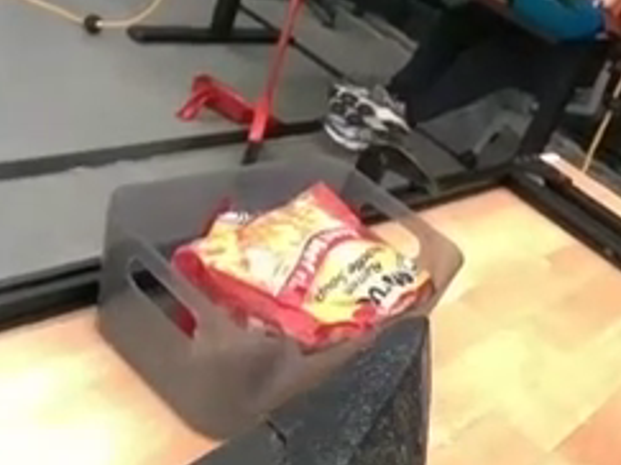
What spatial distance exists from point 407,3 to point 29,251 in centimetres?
216.9

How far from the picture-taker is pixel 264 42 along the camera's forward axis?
11.194 ft

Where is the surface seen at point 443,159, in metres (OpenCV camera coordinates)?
(0.468, -0.256, 2.875)

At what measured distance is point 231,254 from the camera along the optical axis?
0.479 metres

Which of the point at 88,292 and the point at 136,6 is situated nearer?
the point at 88,292

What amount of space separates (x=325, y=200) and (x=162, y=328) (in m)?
0.149

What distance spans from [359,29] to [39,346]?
132.69 inches

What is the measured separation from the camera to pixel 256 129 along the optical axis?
2623 mm

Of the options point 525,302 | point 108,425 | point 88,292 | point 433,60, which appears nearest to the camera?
point 108,425

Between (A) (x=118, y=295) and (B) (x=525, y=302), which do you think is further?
(B) (x=525, y=302)

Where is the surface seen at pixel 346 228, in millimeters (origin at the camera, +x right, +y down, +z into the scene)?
(24, -3, 533)

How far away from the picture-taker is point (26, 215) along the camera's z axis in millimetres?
2022

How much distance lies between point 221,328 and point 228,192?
0.426 feet

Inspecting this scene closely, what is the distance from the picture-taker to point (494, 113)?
114.89 inches

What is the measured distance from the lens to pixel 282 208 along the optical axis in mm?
565

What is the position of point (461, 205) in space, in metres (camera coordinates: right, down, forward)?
(0.147, -0.026, 0.795)

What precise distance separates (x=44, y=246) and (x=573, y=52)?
1483 mm

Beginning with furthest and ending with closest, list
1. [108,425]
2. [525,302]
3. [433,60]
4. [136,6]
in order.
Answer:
[136,6], [433,60], [525,302], [108,425]

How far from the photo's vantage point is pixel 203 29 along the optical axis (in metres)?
3.186

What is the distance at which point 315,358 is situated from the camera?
462mm

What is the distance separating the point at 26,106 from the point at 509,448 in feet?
7.020

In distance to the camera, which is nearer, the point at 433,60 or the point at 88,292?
the point at 88,292

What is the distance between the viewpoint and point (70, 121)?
2.423 m
